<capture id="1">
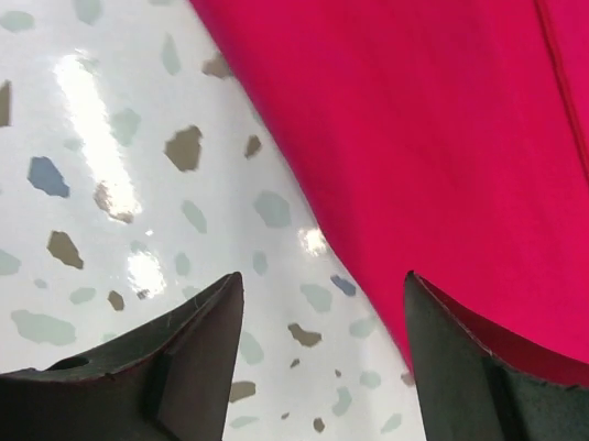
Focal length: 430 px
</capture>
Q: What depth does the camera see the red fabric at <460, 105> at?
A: Roughly 196 mm
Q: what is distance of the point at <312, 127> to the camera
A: Roughly 190 mm
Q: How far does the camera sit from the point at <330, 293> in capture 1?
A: Roughly 219 mm
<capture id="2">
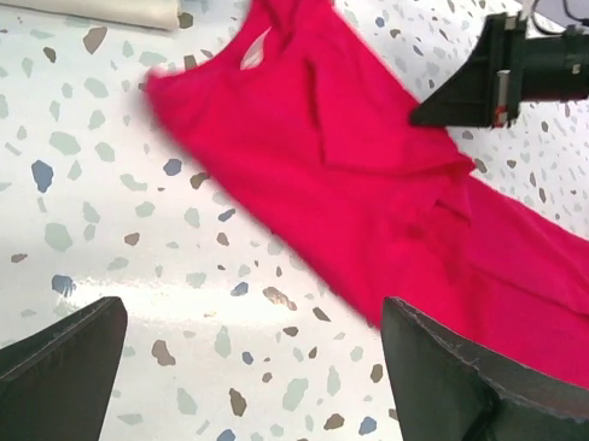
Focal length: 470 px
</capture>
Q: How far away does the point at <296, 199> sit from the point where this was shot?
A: Roughly 390 mm
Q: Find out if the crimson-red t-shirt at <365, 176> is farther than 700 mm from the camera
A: No
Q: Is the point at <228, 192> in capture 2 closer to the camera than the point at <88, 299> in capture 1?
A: No
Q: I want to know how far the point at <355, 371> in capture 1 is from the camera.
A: Roughly 235 mm
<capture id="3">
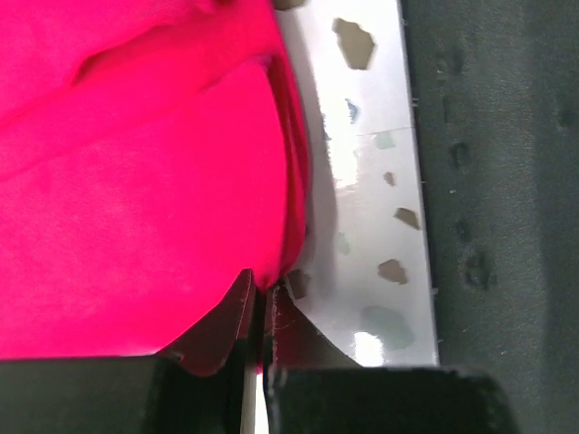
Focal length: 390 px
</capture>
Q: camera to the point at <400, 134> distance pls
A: Roughly 131 mm
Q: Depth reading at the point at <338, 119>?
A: Roughly 137 mm
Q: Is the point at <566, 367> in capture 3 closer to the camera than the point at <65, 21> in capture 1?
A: Yes
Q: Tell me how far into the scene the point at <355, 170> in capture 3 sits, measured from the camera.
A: Roughly 138 mm
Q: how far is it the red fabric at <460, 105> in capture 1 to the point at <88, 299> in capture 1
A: Roughly 193 mm
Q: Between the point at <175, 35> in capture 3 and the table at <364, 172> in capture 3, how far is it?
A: Roughly 91 mm
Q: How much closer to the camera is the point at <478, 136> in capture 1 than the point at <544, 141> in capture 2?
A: 436 mm
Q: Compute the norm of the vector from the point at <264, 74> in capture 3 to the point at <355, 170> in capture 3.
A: Roughly 46 mm
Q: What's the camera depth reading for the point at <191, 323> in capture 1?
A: Roughly 100 mm
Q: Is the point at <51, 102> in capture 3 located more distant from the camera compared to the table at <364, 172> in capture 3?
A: Yes
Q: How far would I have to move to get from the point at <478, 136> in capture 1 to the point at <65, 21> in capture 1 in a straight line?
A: Roughly 180 mm
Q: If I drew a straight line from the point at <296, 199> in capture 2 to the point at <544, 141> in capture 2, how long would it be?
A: Roughly 423 mm
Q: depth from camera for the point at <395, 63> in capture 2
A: Roughly 519 mm
